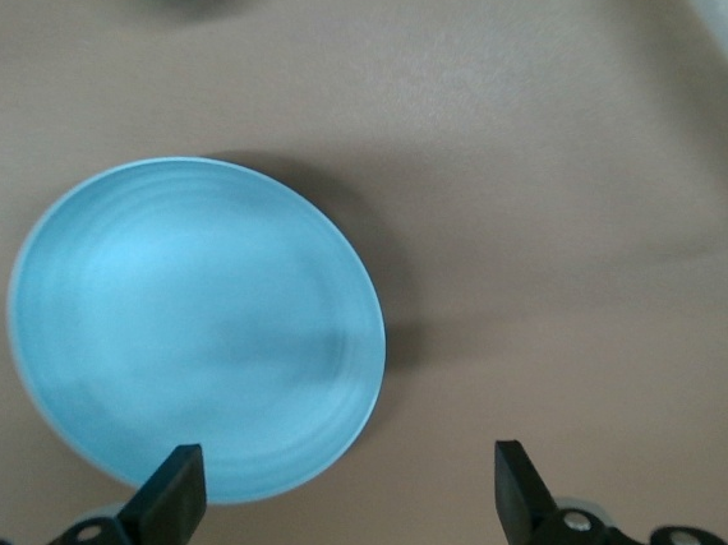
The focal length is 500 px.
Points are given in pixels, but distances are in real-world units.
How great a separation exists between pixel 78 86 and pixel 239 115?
0.082 m

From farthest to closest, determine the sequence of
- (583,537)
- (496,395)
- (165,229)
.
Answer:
(496,395)
(165,229)
(583,537)

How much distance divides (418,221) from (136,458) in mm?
219

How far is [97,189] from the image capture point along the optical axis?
26.0cm

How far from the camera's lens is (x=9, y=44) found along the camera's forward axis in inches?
9.82

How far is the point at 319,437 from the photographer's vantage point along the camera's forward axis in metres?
0.292

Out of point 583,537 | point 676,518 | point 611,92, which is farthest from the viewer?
point 676,518

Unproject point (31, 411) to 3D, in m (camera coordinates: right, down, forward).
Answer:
(-0.204, 0.085, 0.309)

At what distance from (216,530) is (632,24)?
1.254 feet

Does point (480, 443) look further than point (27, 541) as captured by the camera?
No

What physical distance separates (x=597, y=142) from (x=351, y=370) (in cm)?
18.1

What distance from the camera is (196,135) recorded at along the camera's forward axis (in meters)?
0.259

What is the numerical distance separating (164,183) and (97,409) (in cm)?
14.2

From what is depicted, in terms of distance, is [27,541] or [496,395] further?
[27,541]

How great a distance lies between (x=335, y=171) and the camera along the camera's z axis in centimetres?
26.1

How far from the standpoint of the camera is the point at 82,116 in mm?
258

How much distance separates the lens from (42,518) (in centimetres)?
33.1

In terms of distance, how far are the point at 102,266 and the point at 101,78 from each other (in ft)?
0.323

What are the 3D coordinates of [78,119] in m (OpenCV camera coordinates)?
(-0.147, -0.079, 0.259)

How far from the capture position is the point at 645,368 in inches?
11.18

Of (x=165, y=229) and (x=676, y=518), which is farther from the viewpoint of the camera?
(x=676, y=518)

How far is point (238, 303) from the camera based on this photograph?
28.2 centimetres

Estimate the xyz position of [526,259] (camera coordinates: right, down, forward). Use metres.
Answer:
(0.090, -0.007, 0.269)
